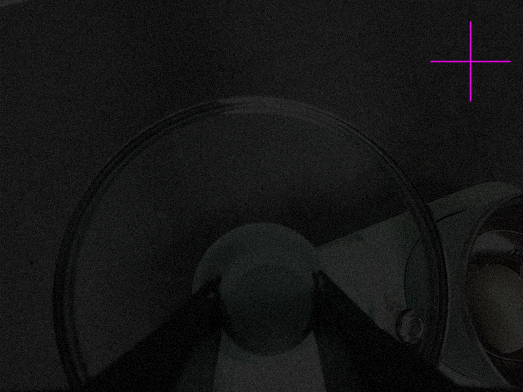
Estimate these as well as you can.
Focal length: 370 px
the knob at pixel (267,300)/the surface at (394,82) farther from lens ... surface at (394,82)
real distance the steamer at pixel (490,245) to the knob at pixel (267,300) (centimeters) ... 29
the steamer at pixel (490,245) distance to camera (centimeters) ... 32
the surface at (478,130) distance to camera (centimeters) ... 45
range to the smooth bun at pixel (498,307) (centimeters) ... 28
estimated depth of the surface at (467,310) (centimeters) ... 25
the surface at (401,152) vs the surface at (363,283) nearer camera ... surface at (363,283)
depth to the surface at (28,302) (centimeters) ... 36
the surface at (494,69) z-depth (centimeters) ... 47
